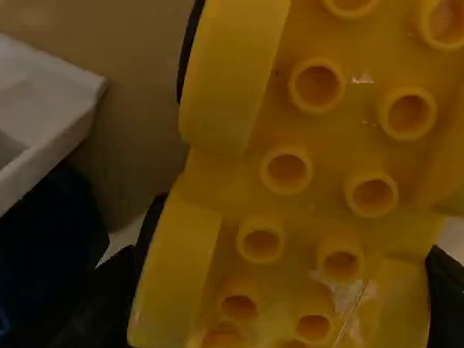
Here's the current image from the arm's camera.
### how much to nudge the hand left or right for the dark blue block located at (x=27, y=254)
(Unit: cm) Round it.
left: 5 centimeters

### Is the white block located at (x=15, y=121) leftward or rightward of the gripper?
left

